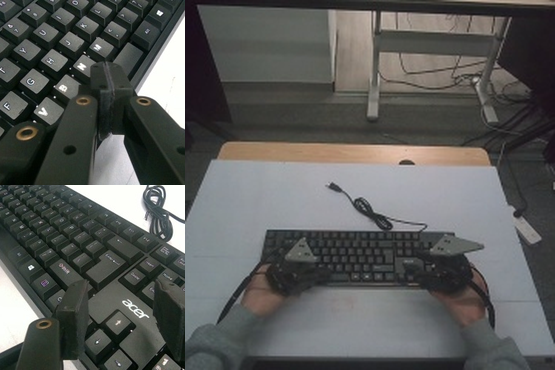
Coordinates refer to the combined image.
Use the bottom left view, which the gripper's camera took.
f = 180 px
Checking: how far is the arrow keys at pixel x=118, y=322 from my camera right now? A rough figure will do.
0.13 m.

